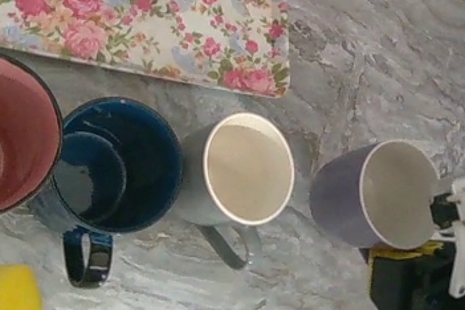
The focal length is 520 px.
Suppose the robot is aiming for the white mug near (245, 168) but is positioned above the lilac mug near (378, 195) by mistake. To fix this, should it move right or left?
left
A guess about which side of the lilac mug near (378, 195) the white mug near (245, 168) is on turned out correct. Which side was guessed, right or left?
left
